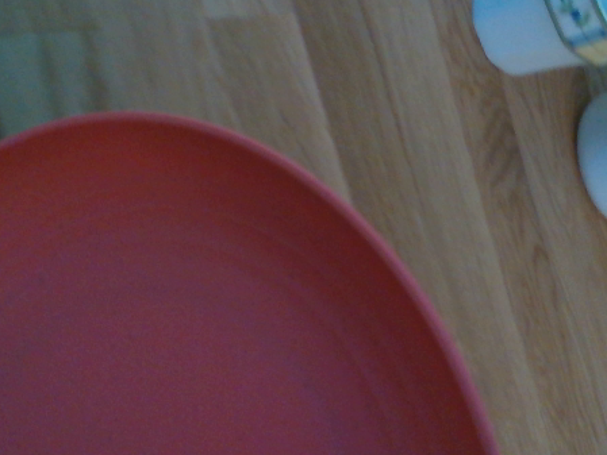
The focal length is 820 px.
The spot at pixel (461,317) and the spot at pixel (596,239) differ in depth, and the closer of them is the spot at pixel (461,317).
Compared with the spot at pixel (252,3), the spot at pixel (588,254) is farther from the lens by 162 millimeters.
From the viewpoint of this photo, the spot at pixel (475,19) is 468 millimeters away.
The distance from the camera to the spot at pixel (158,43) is 323 millimeters.
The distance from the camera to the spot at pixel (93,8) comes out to 306 millimeters.
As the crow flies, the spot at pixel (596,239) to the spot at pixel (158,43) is 330 millimeters.
